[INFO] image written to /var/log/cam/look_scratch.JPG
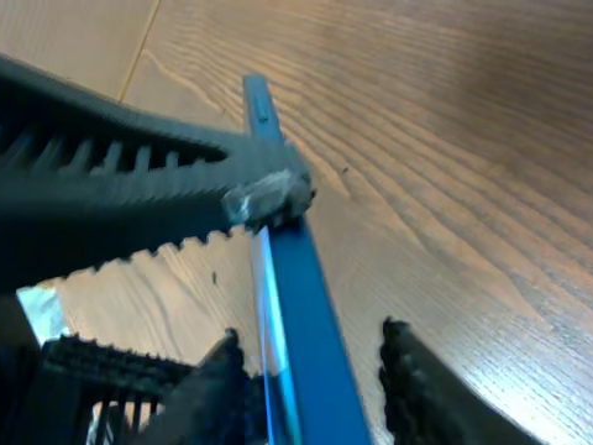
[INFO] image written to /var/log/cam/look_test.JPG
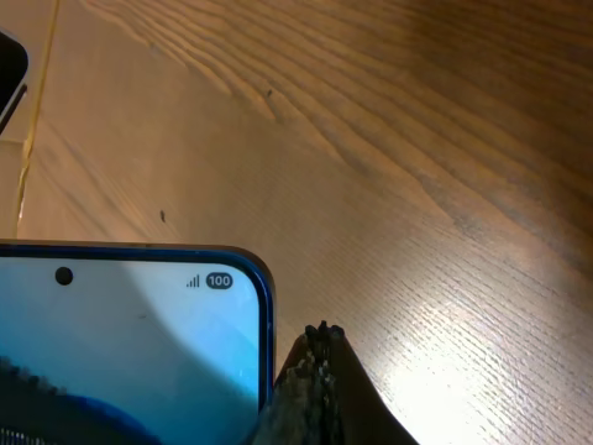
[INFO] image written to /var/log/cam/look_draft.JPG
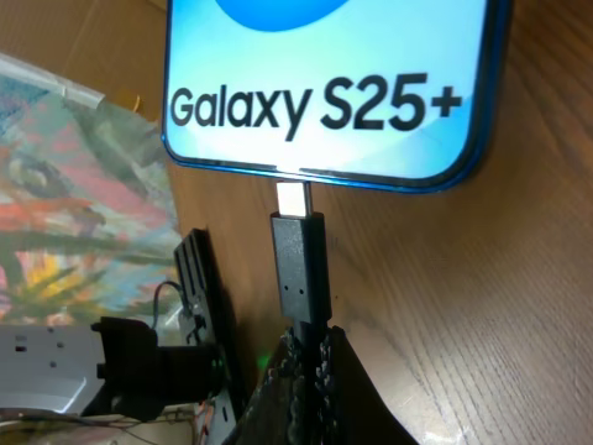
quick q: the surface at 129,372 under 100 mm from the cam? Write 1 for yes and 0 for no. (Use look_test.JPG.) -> 1
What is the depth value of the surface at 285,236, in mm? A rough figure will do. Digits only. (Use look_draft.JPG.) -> 93
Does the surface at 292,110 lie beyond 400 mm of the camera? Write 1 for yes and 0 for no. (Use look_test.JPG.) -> 0
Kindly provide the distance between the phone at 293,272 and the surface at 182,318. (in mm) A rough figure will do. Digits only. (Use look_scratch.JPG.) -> 423
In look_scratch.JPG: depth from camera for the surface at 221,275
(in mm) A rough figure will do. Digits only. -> 412
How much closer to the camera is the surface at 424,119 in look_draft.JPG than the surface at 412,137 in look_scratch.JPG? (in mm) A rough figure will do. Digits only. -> 226
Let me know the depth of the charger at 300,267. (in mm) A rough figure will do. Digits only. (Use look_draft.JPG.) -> 90
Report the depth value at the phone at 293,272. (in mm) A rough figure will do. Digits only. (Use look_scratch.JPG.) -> 60
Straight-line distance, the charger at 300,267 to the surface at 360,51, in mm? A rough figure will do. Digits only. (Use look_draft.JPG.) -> 46
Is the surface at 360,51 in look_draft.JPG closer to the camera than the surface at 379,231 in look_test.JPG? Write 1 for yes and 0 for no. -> 1
